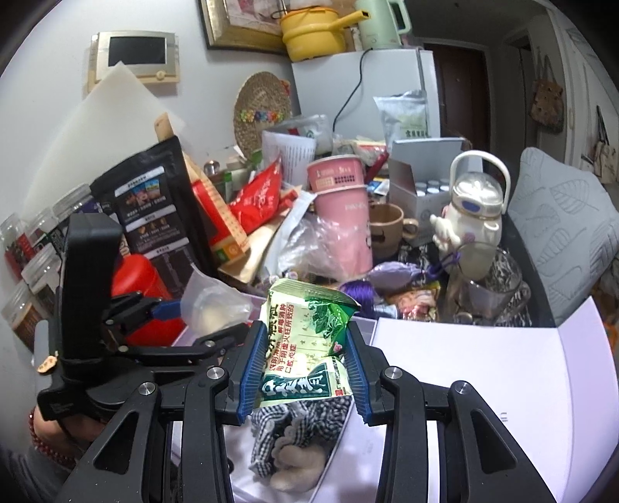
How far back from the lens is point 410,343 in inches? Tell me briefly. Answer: The distance between the lens and point 410,343 is 7.9 inches.
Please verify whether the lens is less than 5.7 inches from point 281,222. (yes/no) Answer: no
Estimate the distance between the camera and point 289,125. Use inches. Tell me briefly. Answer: The camera's distance to point 289,125 comes out to 17.1 inches.
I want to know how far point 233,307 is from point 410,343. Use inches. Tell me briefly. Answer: Point 233,307 and point 410,343 sit about 6.5 inches from each other.
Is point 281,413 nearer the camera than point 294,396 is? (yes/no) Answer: no
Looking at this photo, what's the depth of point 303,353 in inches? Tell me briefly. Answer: The z-distance from the camera to point 303,353 is 4.3 inches.
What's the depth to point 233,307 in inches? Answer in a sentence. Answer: In this image, the depth of point 233,307 is roughly 7.6 inches.
